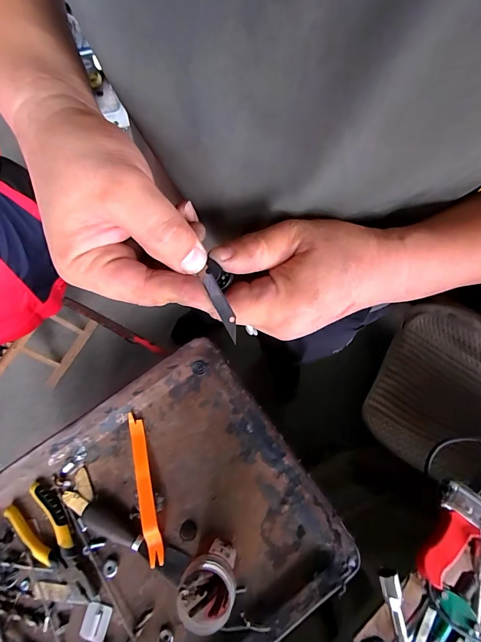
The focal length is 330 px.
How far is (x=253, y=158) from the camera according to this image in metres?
0.208

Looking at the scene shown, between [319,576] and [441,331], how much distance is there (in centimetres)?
87.8

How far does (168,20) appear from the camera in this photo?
0.160 meters

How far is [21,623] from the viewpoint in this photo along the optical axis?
1.445 ft

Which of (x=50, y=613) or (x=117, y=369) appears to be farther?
(x=117, y=369)

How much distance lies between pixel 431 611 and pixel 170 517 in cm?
38.9

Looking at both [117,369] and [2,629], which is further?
[117,369]

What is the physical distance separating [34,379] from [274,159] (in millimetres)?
1373

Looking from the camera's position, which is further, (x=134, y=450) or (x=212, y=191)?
(x=134, y=450)

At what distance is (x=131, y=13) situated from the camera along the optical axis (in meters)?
0.163

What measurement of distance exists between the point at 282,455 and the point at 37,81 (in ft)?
1.520

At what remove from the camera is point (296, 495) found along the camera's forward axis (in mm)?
459

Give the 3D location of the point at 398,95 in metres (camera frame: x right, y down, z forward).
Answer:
(0.070, -0.100, 0.146)

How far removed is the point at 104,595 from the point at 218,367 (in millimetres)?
335

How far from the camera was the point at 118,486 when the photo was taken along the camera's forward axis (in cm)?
48.2

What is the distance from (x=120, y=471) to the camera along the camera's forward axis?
0.483m

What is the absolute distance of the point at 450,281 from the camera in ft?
0.730

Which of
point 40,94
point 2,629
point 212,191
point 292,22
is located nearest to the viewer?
point 292,22

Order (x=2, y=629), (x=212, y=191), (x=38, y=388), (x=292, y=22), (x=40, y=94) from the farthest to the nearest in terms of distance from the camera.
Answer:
(x=38, y=388) > (x=2, y=629) > (x=212, y=191) > (x=40, y=94) > (x=292, y=22)

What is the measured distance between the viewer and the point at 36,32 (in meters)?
0.201

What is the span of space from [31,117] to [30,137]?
1.1 cm

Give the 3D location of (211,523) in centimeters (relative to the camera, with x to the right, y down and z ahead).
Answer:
(-4.0, 27.9, 45.6)

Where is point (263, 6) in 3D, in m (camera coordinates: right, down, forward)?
(0.010, -0.137, 0.144)
